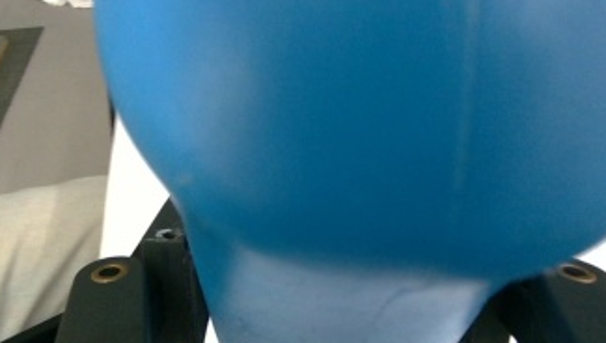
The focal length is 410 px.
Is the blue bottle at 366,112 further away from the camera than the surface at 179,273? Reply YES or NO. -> NO
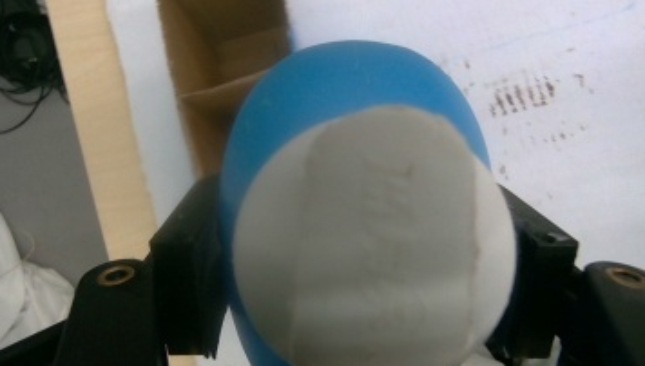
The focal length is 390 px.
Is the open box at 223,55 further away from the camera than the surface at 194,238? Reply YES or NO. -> YES
